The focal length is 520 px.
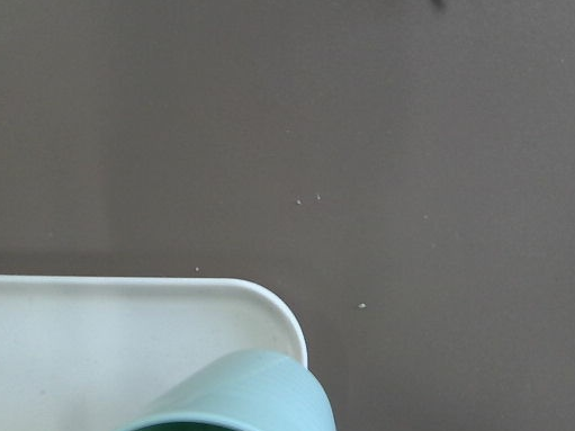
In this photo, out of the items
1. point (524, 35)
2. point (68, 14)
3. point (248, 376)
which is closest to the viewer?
point (248, 376)

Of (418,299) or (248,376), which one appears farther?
(418,299)

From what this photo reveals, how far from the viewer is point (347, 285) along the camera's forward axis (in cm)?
23.1

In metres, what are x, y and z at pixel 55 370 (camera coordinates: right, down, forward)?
(-0.112, 0.075, 0.255)

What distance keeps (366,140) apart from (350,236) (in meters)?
0.04

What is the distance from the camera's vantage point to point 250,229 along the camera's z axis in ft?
0.77

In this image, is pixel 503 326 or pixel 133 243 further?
pixel 133 243

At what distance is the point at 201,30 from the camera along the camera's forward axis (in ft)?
0.76

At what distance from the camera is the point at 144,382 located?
24.8 centimetres

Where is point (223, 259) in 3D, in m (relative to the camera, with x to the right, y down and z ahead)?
(-0.029, 0.020, 0.238)

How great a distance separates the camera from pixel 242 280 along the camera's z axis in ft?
0.78

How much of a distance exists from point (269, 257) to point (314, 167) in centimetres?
4.5

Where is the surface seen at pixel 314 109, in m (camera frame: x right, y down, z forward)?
(0.012, -0.046, 0.227)

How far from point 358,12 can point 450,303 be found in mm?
131

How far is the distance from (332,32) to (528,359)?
16.4 cm

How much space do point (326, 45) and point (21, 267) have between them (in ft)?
0.58

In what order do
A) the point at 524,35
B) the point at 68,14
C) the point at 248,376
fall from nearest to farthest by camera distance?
the point at 248,376
the point at 524,35
the point at 68,14

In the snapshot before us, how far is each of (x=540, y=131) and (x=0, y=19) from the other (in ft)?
0.82

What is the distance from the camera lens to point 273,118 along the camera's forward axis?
0.23 meters

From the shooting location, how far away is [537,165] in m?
0.21

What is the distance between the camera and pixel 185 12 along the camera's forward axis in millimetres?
232

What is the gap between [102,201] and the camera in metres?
0.24

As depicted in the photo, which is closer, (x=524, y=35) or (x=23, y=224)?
(x=524, y=35)
